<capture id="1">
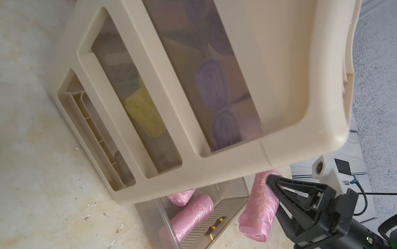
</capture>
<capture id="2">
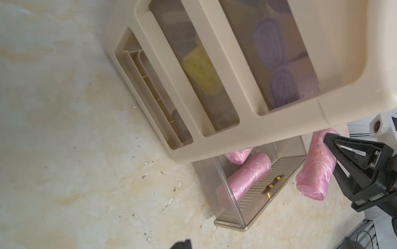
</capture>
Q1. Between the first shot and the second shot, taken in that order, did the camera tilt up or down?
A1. down

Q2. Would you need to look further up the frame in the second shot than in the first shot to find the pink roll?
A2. yes

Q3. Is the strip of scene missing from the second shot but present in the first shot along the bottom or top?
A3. top

